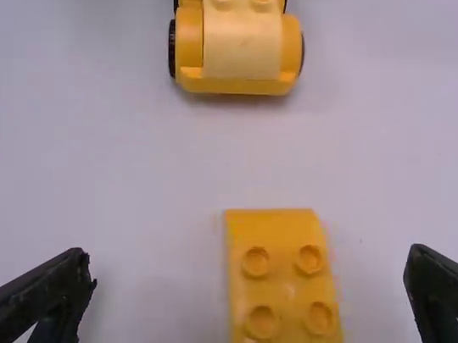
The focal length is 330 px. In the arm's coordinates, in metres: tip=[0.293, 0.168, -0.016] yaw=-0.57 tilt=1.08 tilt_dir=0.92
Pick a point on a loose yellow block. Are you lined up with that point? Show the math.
Loose yellow block: pixel (282, 276)
Where the gripper would land if it went straight down: (246, 268)
Error right in the image ≈ 0.012 m
Error up in the image ≈ -0.002 m
Image right, in the arm's axes = (cos(yaw), sin(yaw)) = (cos(-0.57), sin(-0.57)) = (0.842, -0.540)
Image up, in the arm's axes = (-sin(yaw), cos(yaw)) = (0.540, 0.842)
Move = error right × image right + error up × image up = 0.012 × (0.842, -0.540) + (-0.002) × (0.540, 0.842) = (0.009, -0.008) m
Goal = tip + move = (0.293, 0.168) + (0.009, -0.008) = (0.302, 0.160) m
Length of the move = √(0.009² + (-0.008)²) = 0.012 m
Lined up (within 0.02 m)? 0.012 < 0.02, so yes
